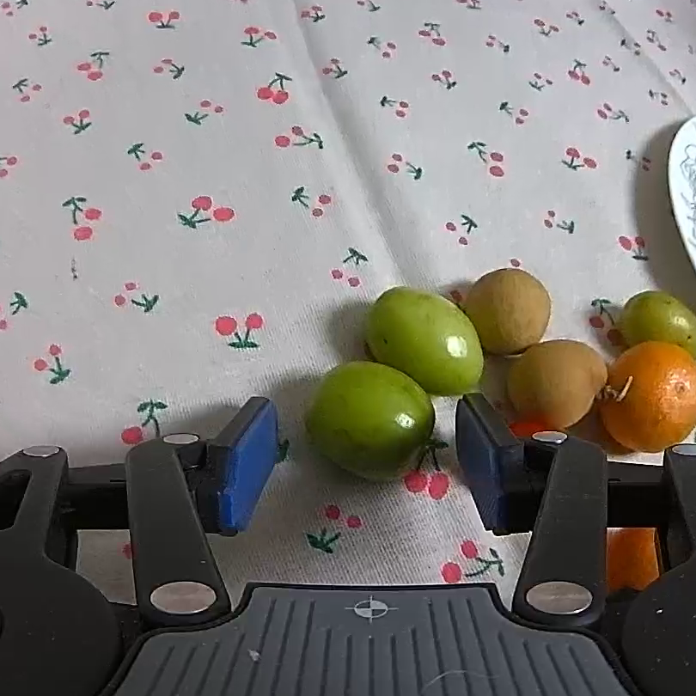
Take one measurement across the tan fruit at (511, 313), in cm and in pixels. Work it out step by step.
True span ≈ 2.5 cm
Edges: (490, 272), (528, 346)
Span in pixels = √((528 - 490)² + (346 - 272)²) = 83 px
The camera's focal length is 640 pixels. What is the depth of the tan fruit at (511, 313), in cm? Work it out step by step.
Depth = focal length × true span / span in pixels = 640 × 2.5 / 83 = 19.3 cm
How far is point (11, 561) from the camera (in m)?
0.06
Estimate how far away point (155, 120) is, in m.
0.23
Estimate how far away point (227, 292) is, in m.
0.19
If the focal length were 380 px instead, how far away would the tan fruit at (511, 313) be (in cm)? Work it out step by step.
Depth = focal length × true span / span in pixels = 380 × 2.5 / 83 = 11.4 cm
